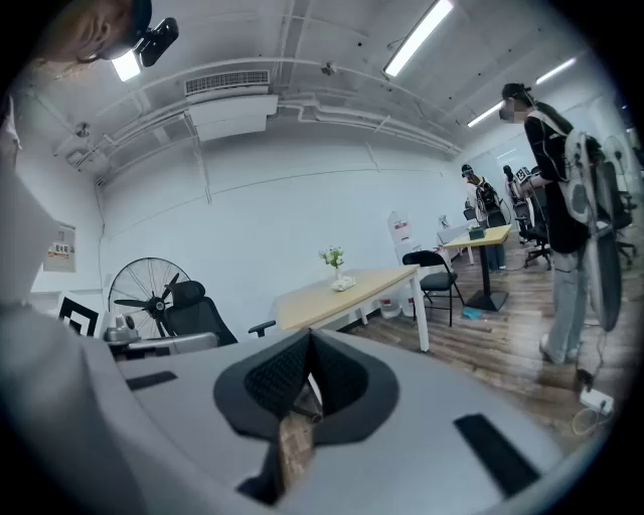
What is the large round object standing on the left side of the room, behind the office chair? It is a large fan with a wire guard.
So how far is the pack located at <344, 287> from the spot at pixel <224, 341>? Best guess: 967 millimeters.
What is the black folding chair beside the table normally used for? Sitting on.
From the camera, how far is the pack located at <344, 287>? 981 millimeters from the camera.
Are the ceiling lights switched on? Yes, they are.
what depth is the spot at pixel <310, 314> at Roughly 741 millimeters from the viewpoint.
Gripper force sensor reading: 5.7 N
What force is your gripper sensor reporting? My gripper force sensor is reporting 5.7 N.
